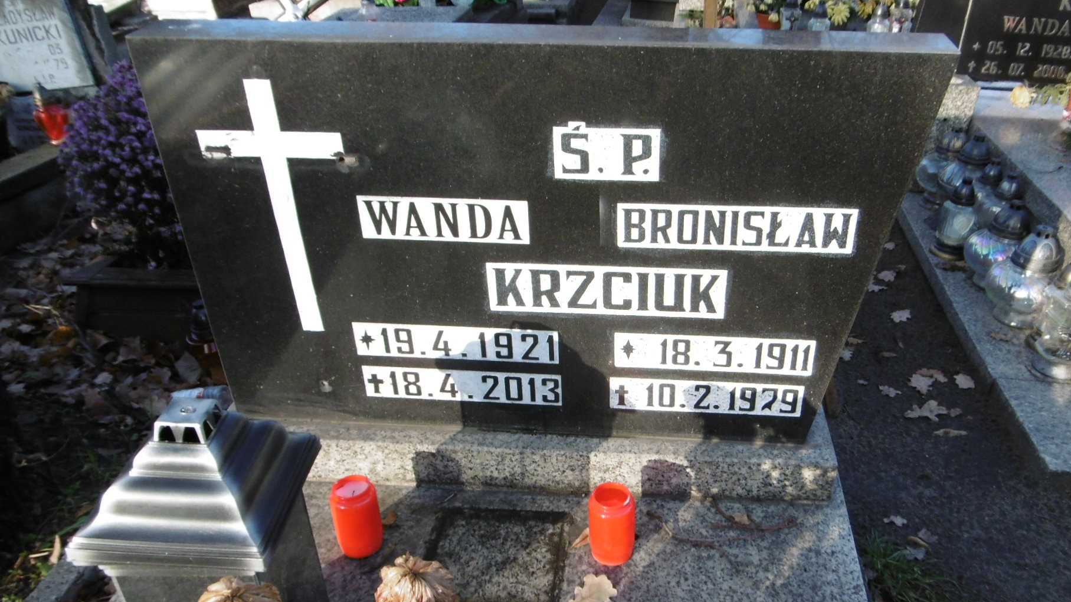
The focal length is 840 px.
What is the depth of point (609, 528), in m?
1.19
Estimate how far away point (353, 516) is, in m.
1.20
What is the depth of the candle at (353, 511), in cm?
123.6
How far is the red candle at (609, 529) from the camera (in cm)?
122.1
